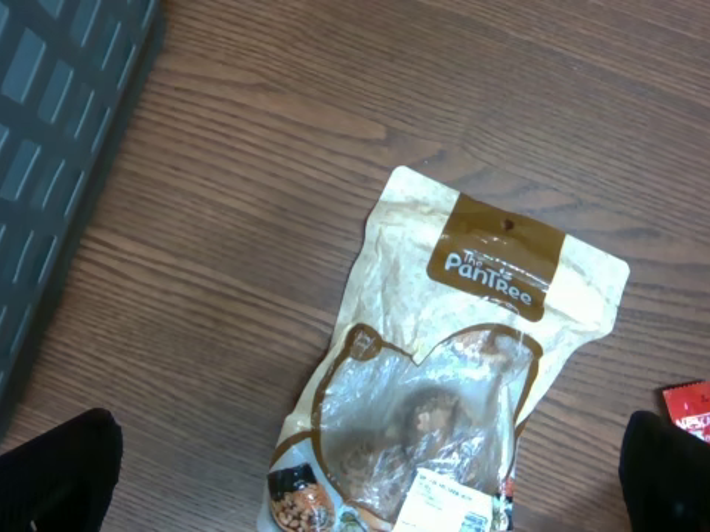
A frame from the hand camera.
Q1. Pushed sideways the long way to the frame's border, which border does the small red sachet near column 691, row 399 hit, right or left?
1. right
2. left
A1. 2

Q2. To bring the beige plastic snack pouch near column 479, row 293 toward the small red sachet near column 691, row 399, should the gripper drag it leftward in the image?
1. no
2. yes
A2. 1

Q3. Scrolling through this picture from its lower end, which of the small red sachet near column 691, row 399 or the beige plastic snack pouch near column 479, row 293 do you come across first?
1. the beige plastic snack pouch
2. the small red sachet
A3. 2

